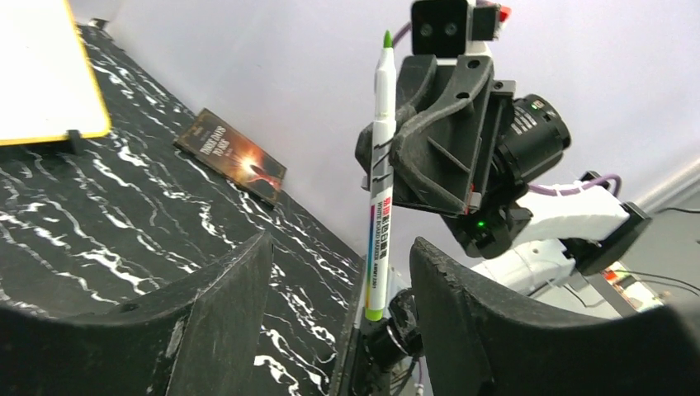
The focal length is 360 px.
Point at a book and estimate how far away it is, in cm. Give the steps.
Pixel: (219, 146)
Edges: (190, 126), (281, 186)
Apparent size = √((281 - 190)² + (186 - 126)²) = 109 px
Real size ≈ 20.3 cm
Distance = focal length · real size / apparent size = 360 · 20.3 / 109 = 67.0 cm
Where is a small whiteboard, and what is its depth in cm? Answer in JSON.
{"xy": [52, 103], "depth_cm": 40.6}
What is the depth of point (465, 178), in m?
0.208
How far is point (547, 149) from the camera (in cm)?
28.0
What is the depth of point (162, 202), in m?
0.491
